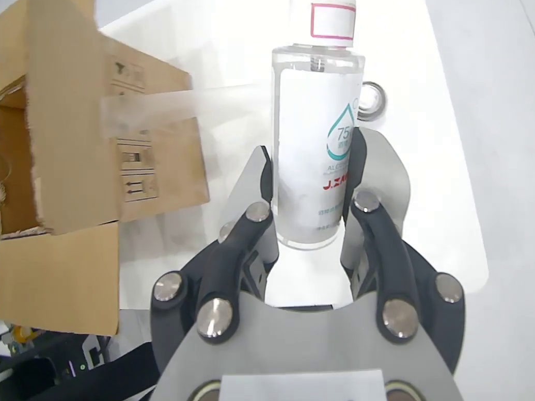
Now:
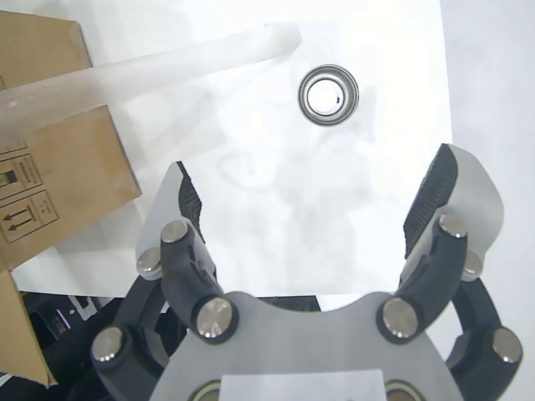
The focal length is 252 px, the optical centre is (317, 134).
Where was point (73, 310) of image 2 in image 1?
[83, 365]
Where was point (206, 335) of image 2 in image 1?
on the gripper
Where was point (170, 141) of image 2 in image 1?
[241, 157]
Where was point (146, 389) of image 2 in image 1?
on the gripper
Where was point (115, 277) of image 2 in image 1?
hidden
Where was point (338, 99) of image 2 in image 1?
[372, 97]
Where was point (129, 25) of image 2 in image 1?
[225, 75]
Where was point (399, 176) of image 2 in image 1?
[421, 181]
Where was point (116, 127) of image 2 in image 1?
[201, 147]
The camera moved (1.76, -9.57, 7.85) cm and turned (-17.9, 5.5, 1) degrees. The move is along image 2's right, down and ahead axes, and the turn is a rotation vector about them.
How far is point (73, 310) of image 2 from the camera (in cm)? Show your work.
Match in image 1: (83, 365)
Lens distortion: too large to triangulate
Estimated depth ≈ 99.1 cm
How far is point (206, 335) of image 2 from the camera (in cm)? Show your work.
Match in image 1: it moves with the camera, so can't triangulate
Estimated depth ≈ 5.3 cm
